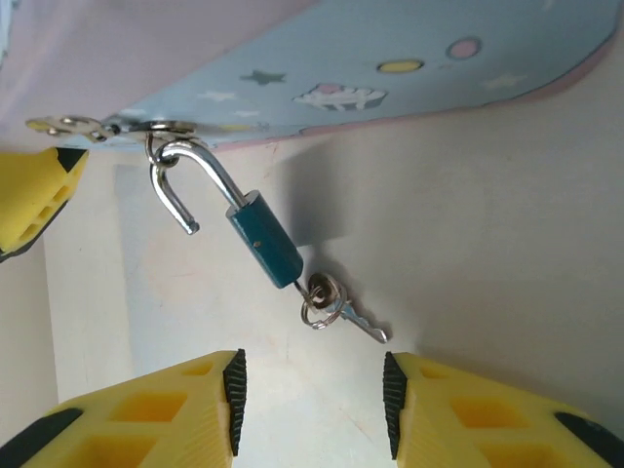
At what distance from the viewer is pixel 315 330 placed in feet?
0.402

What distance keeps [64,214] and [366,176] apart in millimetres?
419

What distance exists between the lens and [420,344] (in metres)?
0.095

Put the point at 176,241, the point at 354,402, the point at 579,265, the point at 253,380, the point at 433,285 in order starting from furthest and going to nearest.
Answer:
1. the point at 176,241
2. the point at 253,380
3. the point at 354,402
4. the point at 433,285
5. the point at 579,265

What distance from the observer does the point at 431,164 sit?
8.9 centimetres

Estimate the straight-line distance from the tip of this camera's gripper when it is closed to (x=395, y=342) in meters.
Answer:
0.023

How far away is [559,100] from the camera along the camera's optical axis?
2.74 inches

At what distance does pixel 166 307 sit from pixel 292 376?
0.111 meters

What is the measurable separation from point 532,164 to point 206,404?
0.076 m

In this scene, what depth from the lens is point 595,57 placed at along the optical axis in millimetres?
65

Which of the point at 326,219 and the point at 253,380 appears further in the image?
the point at 253,380

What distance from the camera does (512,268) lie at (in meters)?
0.077

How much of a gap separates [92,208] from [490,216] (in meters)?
0.335

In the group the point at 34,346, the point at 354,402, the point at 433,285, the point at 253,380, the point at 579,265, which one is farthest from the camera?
the point at 34,346

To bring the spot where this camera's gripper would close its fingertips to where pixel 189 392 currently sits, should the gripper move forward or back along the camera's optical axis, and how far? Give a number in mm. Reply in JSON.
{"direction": "back", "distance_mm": 23}

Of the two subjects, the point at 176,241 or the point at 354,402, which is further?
the point at 176,241

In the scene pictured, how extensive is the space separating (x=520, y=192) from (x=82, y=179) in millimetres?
368

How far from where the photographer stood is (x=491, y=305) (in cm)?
8.1

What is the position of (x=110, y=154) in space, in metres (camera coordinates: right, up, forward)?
(-0.144, 0.057, 0.277)

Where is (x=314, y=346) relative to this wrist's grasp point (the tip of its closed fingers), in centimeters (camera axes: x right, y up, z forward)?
(0.0, -0.3, 3.0)

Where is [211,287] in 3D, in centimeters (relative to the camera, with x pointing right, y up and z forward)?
(-4.4, -2.5, 17.4)

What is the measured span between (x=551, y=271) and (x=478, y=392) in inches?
1.06

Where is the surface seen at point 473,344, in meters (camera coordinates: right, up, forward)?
(0.037, -0.025, 0.085)

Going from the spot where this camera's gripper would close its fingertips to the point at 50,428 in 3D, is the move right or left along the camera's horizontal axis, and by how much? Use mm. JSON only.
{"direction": "left", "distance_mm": 42}

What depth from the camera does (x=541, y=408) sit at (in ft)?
0.213

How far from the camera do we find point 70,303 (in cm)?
42.1

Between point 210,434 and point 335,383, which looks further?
point 335,383
